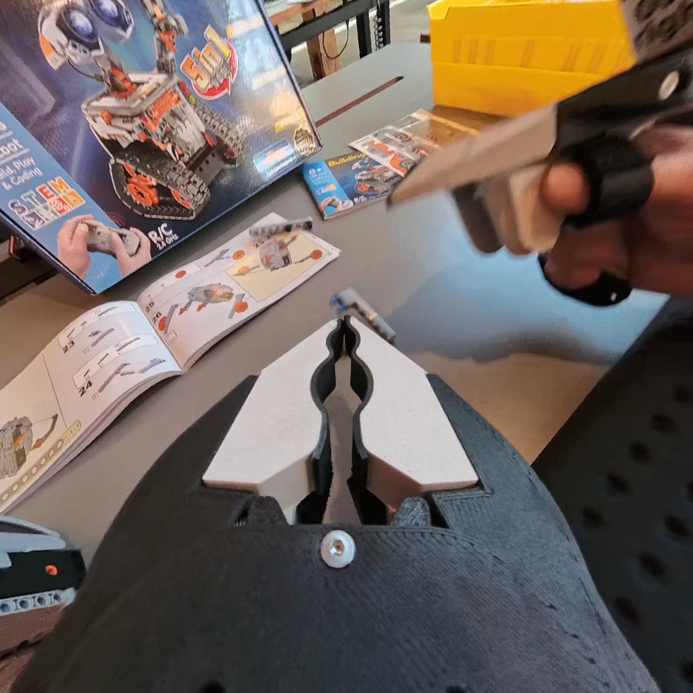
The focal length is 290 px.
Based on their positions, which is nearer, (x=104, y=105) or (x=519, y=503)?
(x=519, y=503)

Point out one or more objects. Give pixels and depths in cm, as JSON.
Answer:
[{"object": "big blue kit box", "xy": [131, 131], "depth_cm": 27.1}, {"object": "open instruction booklet", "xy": [169, 337], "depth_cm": 26.3}, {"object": "yellow bin", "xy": [525, 56], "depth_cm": 32.7}, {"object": "grey table", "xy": [431, 262], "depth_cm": 26.6}]

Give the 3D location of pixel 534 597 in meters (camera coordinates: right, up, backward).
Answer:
(0.029, -0.038, -0.045)

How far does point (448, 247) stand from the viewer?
27.3cm

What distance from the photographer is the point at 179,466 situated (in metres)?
0.068

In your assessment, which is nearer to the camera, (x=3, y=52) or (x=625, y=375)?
(x=625, y=375)

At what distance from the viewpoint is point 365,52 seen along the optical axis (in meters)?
1.953

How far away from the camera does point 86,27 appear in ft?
0.785

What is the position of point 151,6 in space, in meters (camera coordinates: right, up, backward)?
(-0.171, 0.300, -0.256)

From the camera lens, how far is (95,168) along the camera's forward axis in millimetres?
265

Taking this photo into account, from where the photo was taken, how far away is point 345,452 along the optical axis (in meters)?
0.189

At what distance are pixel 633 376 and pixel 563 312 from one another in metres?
0.065

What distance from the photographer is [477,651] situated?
0.040 meters

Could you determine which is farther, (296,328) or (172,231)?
(172,231)

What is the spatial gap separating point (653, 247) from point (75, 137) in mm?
426

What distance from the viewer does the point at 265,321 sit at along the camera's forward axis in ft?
0.862

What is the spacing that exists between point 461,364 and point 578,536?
0.108 m

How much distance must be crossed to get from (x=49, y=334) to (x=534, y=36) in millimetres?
602
